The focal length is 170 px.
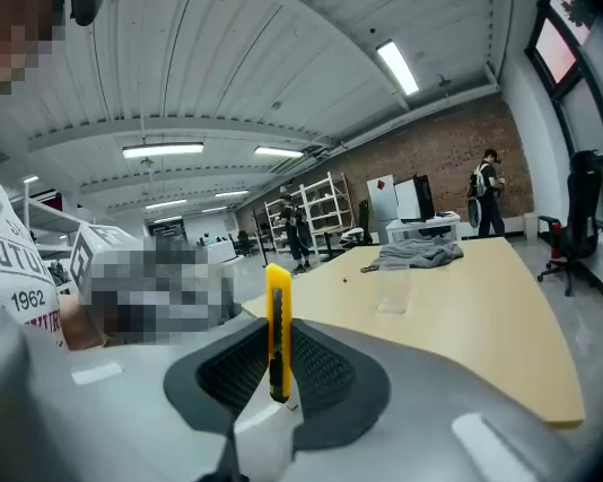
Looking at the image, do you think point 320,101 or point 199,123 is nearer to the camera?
point 199,123

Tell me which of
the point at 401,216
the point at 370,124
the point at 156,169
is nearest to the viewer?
the point at 401,216

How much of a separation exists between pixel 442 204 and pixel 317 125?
122.85 inches

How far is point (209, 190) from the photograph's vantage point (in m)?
5.032

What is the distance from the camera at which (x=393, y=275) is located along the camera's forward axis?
0.505 metres

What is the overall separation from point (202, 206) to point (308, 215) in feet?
11.629

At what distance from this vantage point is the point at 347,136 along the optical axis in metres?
4.089

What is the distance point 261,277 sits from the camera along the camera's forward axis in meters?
4.012

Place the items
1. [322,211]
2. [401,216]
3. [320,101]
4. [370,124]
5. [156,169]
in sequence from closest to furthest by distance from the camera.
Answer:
[401,216]
[320,101]
[156,169]
[370,124]
[322,211]

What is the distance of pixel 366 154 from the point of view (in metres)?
3.932

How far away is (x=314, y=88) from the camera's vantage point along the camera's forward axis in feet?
6.919

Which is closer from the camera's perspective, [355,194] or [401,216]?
[401,216]

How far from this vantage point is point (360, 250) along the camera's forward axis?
4.156 ft

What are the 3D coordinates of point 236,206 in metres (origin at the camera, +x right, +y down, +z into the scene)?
(-2.367, -1.290, 5.887)

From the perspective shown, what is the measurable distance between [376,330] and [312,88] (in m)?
3.066

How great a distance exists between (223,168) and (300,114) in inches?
104.31

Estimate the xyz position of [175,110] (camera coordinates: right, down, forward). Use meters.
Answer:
(-1.693, -1.824, 1.622)

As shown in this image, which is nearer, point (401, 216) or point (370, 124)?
point (401, 216)

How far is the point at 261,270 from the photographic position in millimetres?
4570

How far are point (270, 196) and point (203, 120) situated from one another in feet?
12.015

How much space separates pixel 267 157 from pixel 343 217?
2.750 meters

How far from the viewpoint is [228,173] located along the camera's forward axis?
14.223 ft

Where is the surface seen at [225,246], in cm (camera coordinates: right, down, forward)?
(-108.8, 8.4, 229.2)
